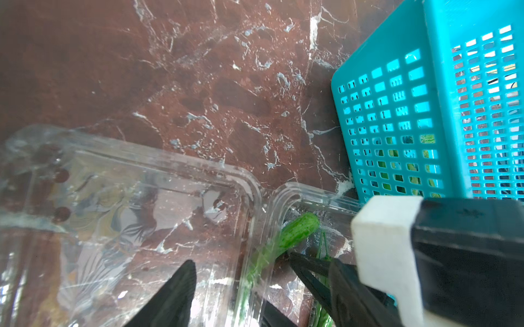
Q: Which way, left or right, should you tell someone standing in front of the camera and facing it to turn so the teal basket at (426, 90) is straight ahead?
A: left
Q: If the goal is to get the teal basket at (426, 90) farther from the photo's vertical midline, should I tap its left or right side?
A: left
